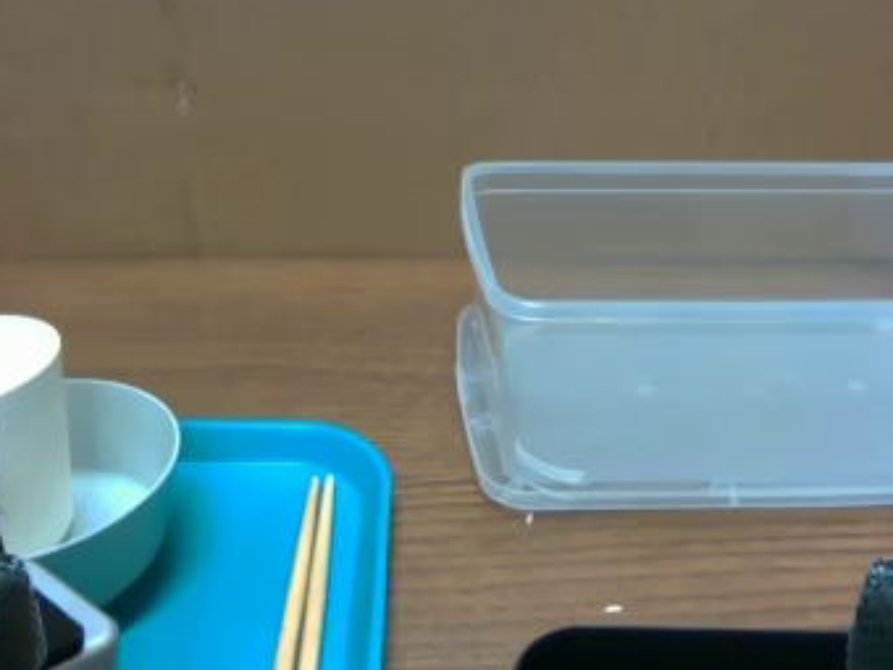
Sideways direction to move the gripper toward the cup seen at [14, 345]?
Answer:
left
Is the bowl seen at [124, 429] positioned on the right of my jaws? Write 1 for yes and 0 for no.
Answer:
0
